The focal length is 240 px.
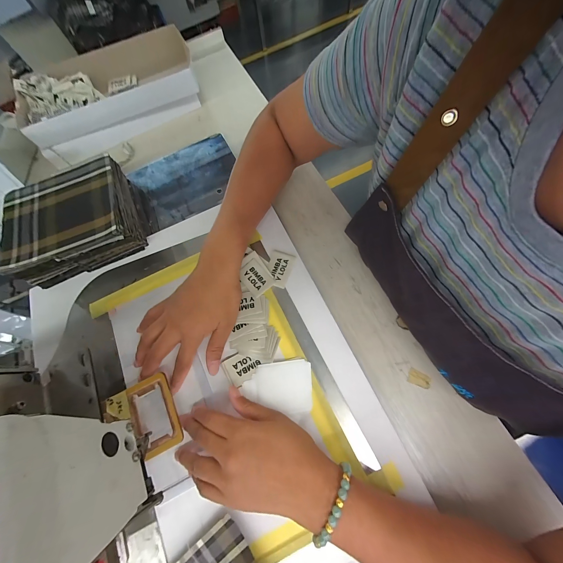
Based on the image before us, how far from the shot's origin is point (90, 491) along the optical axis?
162mm

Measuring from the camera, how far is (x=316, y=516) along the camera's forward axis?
0.205m

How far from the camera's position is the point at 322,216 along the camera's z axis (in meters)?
0.384

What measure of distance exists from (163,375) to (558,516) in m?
0.433

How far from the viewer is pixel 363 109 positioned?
0.791 ft

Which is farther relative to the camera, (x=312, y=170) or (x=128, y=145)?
(x=128, y=145)

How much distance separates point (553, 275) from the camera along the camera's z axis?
0.160 meters

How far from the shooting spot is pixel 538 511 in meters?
0.240

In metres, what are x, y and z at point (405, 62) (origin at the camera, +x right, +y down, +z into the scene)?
(0.098, -0.174, 0.190)

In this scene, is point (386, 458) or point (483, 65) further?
point (386, 458)

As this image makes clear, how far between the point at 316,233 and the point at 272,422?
10.23 inches

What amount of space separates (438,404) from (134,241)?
452 millimetres

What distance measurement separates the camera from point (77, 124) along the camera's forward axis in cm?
41.7

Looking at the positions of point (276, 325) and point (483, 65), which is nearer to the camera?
point (483, 65)

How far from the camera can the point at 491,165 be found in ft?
0.570

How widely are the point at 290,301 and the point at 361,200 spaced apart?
24.15 inches

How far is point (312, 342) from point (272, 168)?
0.245 m

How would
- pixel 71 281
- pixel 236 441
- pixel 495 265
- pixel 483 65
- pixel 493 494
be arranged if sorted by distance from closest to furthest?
pixel 483 65 < pixel 495 265 < pixel 236 441 < pixel 493 494 < pixel 71 281

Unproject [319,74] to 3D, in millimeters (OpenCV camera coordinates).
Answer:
(40, -220, 255)

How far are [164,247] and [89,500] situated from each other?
292 millimetres

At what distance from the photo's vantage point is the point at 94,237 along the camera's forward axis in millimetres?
315

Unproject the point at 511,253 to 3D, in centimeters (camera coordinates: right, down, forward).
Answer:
(17.0, -2.1, 17.7)

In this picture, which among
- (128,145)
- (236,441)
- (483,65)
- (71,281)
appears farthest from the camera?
(128,145)
